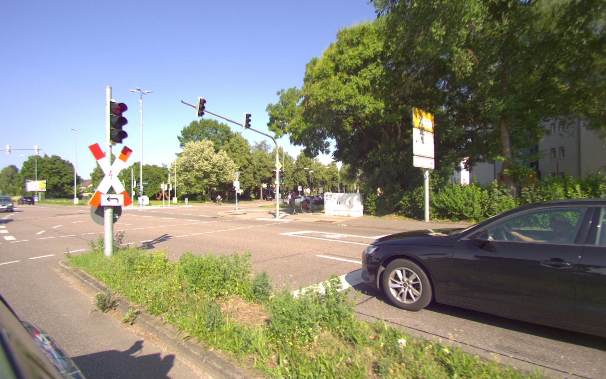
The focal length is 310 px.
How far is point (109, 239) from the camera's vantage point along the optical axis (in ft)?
34.3

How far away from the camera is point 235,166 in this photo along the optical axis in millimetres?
60813

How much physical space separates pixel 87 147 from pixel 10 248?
5423mm

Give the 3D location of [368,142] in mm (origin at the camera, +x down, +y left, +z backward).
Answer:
(-3046, -4782, -21331)

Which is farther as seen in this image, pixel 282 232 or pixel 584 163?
pixel 584 163

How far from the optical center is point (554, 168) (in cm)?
3403

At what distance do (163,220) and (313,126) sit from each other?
37.8ft

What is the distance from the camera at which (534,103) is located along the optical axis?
14.8 meters

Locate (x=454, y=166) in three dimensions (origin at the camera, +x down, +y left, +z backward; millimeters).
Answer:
(-1151, -8534, -17184)

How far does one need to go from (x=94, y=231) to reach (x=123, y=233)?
1.63m

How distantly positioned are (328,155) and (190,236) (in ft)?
37.0

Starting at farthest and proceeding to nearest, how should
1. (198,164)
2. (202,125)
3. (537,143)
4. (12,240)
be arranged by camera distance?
(202,125) → (198,164) → (537,143) → (12,240)

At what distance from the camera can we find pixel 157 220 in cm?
2055

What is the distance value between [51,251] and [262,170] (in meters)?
67.9

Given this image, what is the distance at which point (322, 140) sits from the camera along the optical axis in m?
20.2

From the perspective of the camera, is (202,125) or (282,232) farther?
(202,125)

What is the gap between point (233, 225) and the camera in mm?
16703

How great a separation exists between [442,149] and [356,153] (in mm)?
5076

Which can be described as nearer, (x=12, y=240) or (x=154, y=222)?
(x=12, y=240)

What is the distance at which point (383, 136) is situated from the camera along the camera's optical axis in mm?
23225

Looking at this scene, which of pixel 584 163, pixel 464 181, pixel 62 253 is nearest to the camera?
pixel 62 253

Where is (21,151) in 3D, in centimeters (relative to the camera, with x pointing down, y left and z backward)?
(-373, 2870, -3267)

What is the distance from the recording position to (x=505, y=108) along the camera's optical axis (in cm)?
1457
